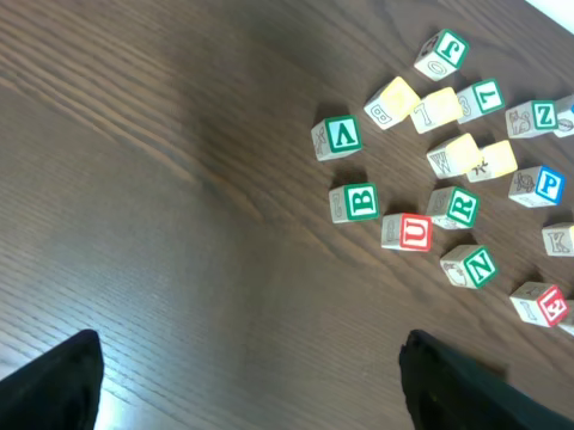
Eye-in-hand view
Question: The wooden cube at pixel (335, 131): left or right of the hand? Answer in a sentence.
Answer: To reach the wooden cube at pixel (335, 131), the hand has to go right.

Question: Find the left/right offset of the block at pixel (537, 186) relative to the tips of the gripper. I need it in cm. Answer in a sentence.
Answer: The sideways correction needed to align the end effector with the block at pixel (537, 186) is 28 centimeters to the right.

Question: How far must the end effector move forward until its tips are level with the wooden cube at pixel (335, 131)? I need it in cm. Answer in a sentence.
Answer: Looking down the gripper's axis, the fingertips are behind the wooden cube at pixel (335, 131) by 25 centimeters.

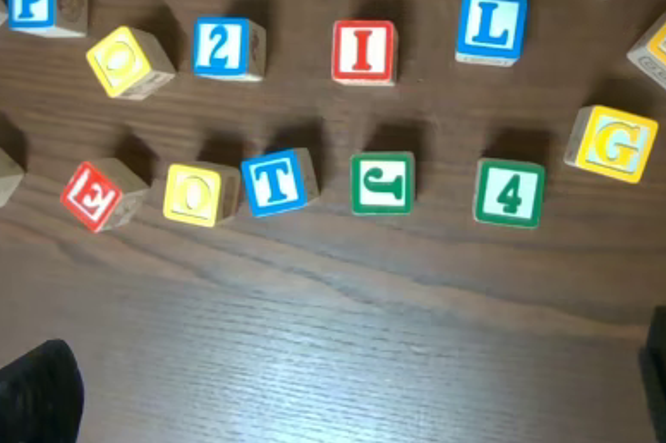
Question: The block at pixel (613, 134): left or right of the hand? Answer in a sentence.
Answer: To reach the block at pixel (613, 134), the hand has to go right.

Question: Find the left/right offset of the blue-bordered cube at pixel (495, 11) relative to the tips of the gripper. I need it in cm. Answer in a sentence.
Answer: The sideways correction needed to align the end effector with the blue-bordered cube at pixel (495, 11) is 7 centimeters to the right.

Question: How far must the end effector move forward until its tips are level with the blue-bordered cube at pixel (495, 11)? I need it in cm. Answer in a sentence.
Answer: Looking down the gripper's axis, the fingertips are behind the blue-bordered cube at pixel (495, 11) by 20 centimeters.

